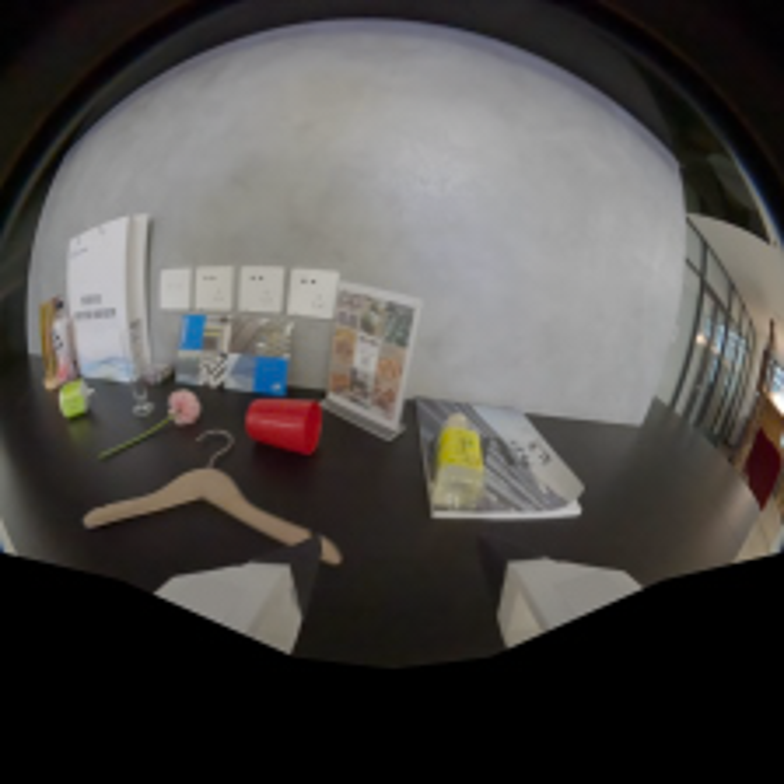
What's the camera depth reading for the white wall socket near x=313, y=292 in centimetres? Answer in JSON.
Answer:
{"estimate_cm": 50.9}
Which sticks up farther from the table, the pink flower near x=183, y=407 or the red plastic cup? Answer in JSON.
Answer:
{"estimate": "red plastic cup"}
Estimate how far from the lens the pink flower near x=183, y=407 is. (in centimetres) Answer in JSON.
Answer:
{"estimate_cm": 40.6}
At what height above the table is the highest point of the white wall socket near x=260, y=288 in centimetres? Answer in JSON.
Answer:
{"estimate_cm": 22.3}
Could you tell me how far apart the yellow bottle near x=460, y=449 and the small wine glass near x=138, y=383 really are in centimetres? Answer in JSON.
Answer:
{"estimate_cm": 64.0}
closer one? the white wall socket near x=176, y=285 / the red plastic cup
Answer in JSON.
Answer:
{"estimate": "red plastic cup"}
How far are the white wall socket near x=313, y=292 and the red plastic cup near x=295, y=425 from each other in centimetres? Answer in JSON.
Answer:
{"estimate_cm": 25.8}
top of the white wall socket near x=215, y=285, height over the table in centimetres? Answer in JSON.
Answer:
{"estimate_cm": 22.2}
